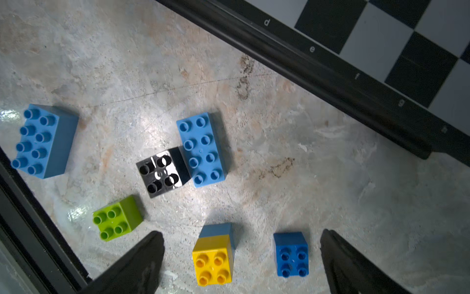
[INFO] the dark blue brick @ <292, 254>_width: 3.1 cm
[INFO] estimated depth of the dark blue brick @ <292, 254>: 16.7 cm
